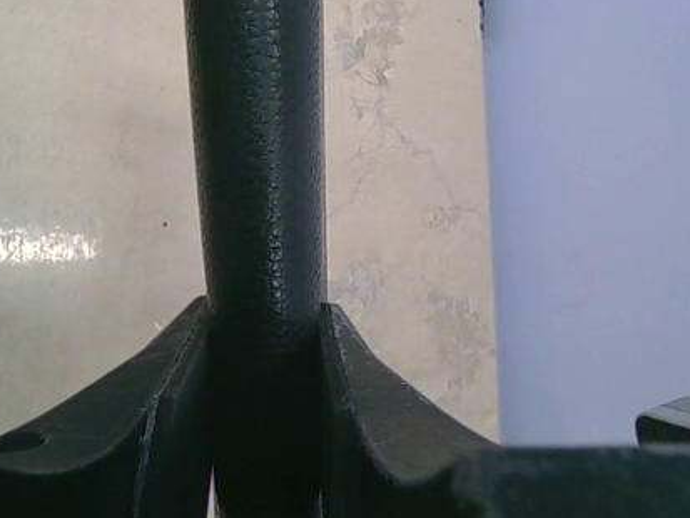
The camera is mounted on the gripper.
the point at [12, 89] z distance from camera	0.355m.
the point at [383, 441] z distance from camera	0.076m.
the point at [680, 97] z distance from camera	0.659m.
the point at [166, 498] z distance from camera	0.087m.
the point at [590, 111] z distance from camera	0.718m.
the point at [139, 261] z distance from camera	0.414m.
